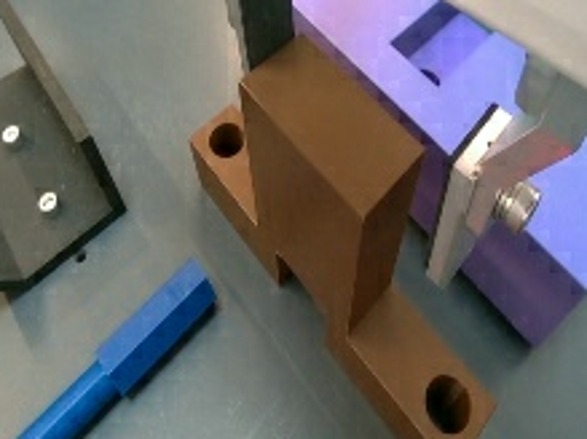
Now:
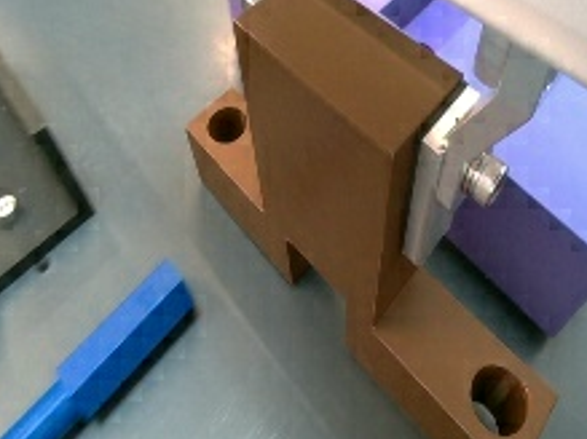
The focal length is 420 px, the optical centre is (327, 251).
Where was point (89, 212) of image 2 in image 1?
[122, 210]
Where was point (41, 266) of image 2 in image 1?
[79, 256]
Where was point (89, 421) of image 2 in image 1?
[122, 397]
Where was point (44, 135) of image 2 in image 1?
[89, 142]
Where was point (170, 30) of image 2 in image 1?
[195, 41]
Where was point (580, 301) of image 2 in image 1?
[558, 318]
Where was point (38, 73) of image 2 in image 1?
[75, 76]
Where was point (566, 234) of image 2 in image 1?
[547, 260]
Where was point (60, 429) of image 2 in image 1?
[98, 403]
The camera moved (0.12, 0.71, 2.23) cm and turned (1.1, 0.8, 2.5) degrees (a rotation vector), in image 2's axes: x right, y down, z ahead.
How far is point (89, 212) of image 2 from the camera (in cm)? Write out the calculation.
Same point in image 1: (122, 210)
Lens distortion: small, but non-square pixels can throw off triangulation
Depth ≈ 21.5 cm
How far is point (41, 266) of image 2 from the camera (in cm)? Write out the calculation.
Same point in image 1: (79, 256)
Lens distortion: small
With the camera's turn undone = (79, 256) rotated by (-1.1, -0.8, -2.5) degrees = (71, 275)
Shift in x = 71 - 41 = 30 px
Pixels from centre = 71 - 327 = -256 px
Depth = (focal length * move right - pixels from centre * move ahead) / shift = (420 * 0.12 - (-256) * 2.23) / 30 = (50.4 - (-570.88)) / 30 = 621.28 / 30 = 20.7 cm
